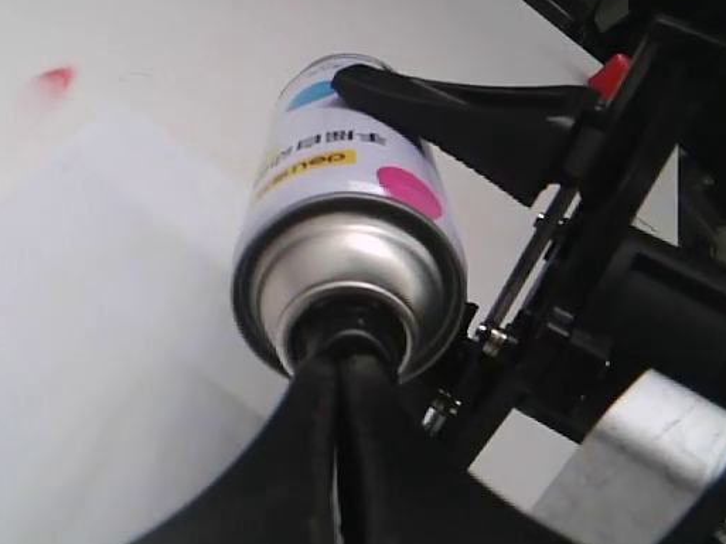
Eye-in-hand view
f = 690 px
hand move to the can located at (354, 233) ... 3 mm to the right, then 25 mm up, then 35 mm forward
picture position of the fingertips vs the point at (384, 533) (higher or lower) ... higher
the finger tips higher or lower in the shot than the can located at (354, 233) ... lower
